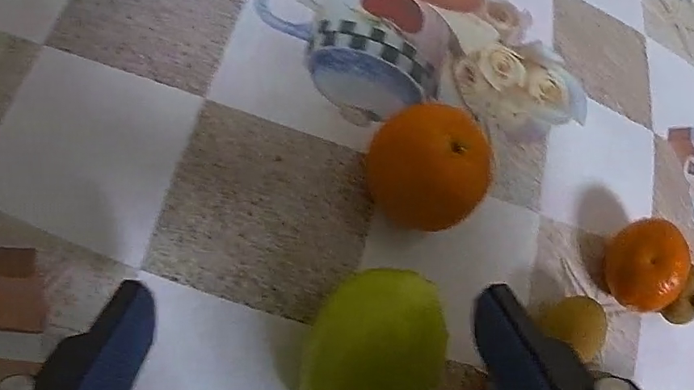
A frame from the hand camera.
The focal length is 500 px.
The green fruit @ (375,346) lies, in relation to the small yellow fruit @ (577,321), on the left side of it in the image.
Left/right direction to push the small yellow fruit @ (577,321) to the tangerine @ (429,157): left.
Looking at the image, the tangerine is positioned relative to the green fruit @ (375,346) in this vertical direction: up.
